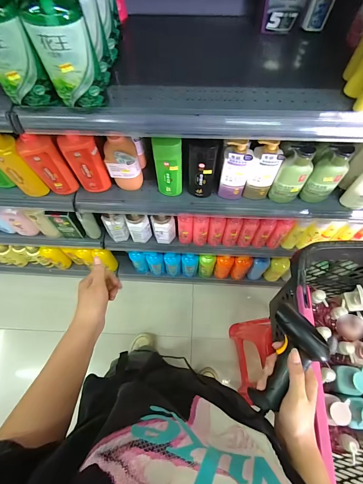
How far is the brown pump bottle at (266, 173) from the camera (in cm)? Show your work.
Endpoints: (272, 140), (257, 199)
Physical size ≈ 16.5 cm
Size in pixels = √((272 − 257)² + (199 − 140)²) = 61 px
Focal length ≈ 270 px
Distance from the camera = focal length × physical size ÷ size in pixels = 270 × 16.5 ÷ 61 = 73.0 cm
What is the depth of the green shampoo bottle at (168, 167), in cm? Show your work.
Endpoints: (166, 137), (167, 196)
Physical size ≈ 16.1 cm
Size in pixels = √((167 − 166)² + (196 − 137)²) = 59 px
Distance from the camera = focal length × physical size ÷ size in pixels = 270 × 16.1 ÷ 59 = 73.7 cm
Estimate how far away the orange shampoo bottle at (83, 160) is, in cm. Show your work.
Endpoints: (72, 134), (96, 193)
Physical size ≈ 17.4 cm
Size in pixels = √((96 − 72)² + (193 − 134)²) = 64 px
Distance from the camera = focal length × physical size ÷ size in pixels = 270 × 17.4 ÷ 64 = 73.4 cm
